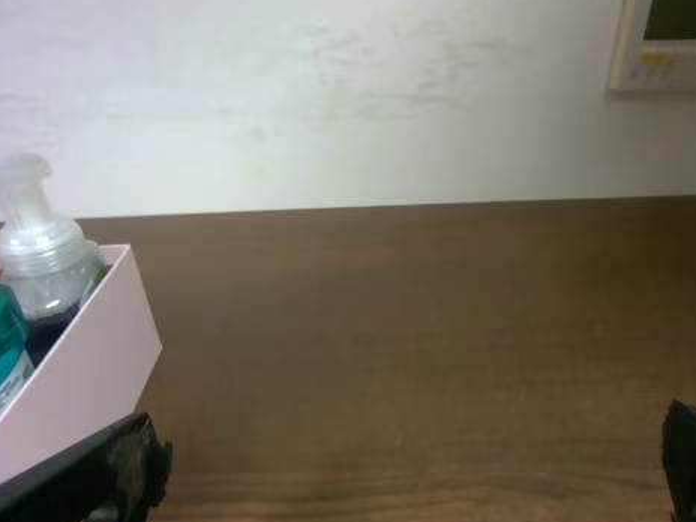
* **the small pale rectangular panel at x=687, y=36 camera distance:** 0.529 metres.
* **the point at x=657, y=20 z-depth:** 0.522 metres.
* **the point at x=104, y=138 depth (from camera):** 0.589 metres.
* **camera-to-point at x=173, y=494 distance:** 0.279 metres.
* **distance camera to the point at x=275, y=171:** 0.609 metres.
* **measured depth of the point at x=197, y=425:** 0.322 metres.
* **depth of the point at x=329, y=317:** 0.418 metres.
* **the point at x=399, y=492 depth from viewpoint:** 0.270 metres.
